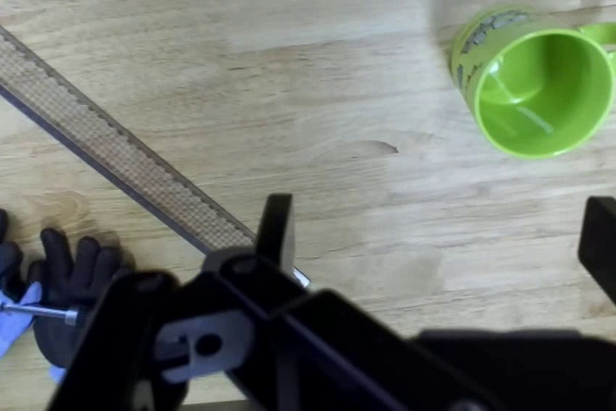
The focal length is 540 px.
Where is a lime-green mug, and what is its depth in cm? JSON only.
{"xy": [537, 67], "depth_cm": 40.9}
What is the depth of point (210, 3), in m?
0.40
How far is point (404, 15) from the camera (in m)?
0.41
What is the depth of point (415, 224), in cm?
48.3
